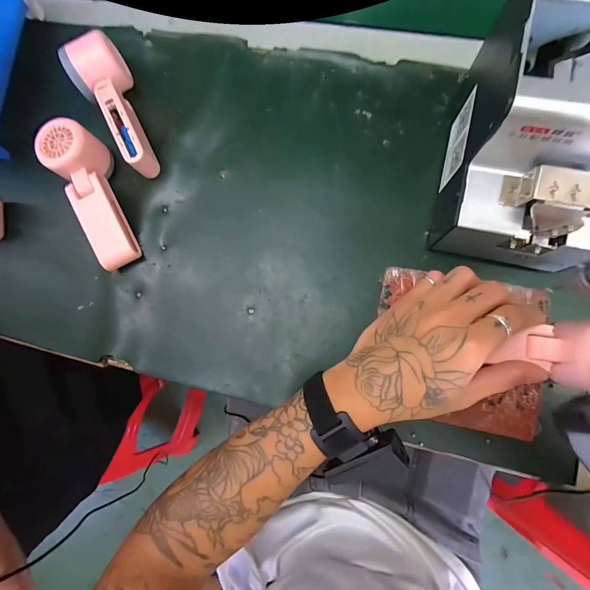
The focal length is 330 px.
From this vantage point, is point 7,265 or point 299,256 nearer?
point 299,256

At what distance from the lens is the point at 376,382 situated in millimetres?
254

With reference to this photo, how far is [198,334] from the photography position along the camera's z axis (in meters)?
0.361

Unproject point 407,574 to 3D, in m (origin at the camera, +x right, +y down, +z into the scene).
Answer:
(0.123, 0.306, 0.360)

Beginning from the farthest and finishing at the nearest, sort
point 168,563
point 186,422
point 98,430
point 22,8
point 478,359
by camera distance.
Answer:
point 186,422 → point 98,430 → point 22,8 → point 168,563 → point 478,359

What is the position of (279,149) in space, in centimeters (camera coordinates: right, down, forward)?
(-1.8, -16.9, 38.3)

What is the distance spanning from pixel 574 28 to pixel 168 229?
0.389m

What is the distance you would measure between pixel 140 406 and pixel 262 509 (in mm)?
523

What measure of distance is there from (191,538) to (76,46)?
49.2 centimetres

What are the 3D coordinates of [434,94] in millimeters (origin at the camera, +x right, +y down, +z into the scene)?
(153, -220, 362)

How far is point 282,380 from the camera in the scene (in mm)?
349

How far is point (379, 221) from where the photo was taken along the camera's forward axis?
1.166ft

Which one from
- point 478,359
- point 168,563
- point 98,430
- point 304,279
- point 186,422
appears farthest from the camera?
point 186,422

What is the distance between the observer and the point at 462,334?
233mm

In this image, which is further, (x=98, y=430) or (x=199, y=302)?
(x=98, y=430)

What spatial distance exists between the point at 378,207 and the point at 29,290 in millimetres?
437

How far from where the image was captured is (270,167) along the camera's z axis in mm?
380

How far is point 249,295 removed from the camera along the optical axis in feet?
1.197

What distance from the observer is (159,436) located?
1094 millimetres

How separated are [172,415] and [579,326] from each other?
1.137 m

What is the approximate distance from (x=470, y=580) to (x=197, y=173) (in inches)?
22.82

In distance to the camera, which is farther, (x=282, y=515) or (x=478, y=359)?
(x=282, y=515)

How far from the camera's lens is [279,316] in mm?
357
